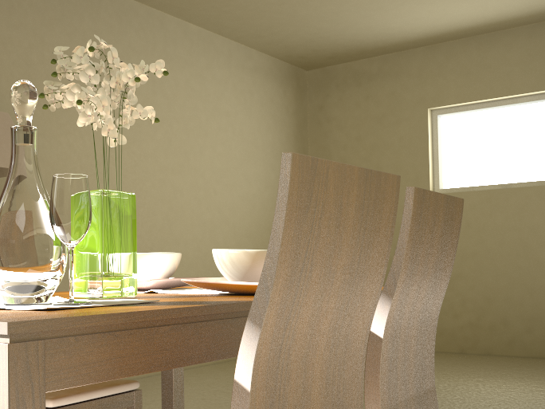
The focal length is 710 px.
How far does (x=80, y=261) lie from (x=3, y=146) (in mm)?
2627

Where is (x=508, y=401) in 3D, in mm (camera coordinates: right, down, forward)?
(1457, 1215, 4355)

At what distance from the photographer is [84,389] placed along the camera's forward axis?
2.21 metres

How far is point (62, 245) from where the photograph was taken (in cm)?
131

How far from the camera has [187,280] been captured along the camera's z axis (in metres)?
1.68

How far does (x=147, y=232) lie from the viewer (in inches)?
221

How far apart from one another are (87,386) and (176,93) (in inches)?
161

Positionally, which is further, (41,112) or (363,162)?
(363,162)

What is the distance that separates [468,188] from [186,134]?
277 centimetres

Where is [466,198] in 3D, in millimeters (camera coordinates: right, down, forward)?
(1833, -49, 6768)

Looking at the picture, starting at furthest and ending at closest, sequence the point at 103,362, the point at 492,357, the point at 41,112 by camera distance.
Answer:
the point at 492,357, the point at 41,112, the point at 103,362

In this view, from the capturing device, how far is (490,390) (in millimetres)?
4749

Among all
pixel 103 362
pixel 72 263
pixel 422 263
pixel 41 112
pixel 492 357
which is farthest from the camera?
pixel 492 357

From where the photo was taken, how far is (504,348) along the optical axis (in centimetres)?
647

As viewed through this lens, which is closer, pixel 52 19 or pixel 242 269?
pixel 242 269

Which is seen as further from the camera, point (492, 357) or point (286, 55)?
point (286, 55)

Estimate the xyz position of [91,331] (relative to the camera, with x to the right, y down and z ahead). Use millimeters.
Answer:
(-270, 189, 1037)

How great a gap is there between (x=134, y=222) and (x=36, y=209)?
41 cm

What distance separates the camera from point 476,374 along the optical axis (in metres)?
5.44

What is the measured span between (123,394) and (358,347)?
4.27ft

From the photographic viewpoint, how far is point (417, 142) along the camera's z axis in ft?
23.2

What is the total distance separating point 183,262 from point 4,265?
473 cm

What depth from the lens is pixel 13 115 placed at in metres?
4.66
